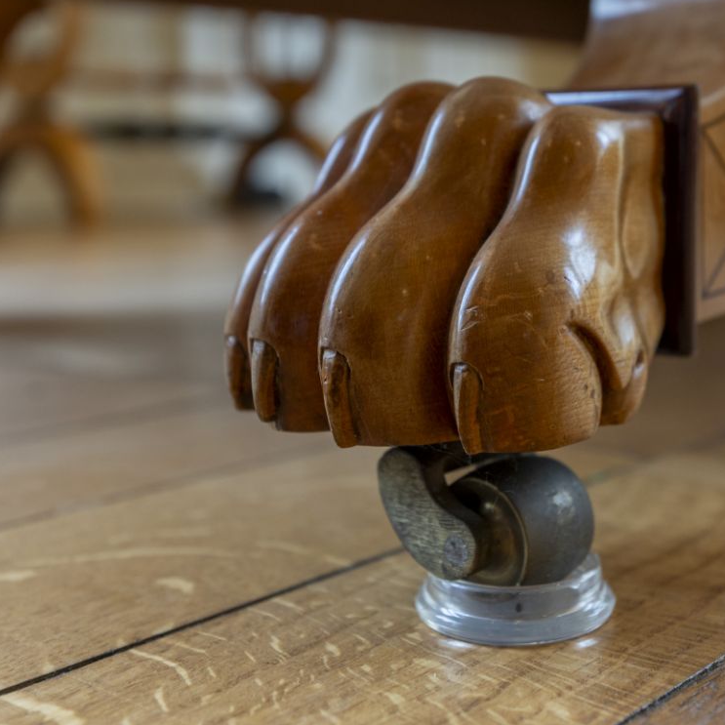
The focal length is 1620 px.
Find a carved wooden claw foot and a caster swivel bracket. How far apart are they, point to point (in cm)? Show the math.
Carved wooden claw foot: at (463, 274), depth ≈ 34.5 cm
Caster swivel bracket: at (497, 544), depth ≈ 34.1 cm
Offset in the image plane ≈ 5.7 cm
Depth offset = 34.5 - 34.1 = 0.4 cm
Distance = sqrt(offset in the image plane^2 + depth offset^2) = sqrt(5.7^2 + 0.4^2) = 5.7 cm
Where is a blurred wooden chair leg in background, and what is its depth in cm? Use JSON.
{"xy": [43, 131], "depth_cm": 174.9}
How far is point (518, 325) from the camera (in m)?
0.327
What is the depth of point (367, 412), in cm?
33.2
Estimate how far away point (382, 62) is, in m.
2.558
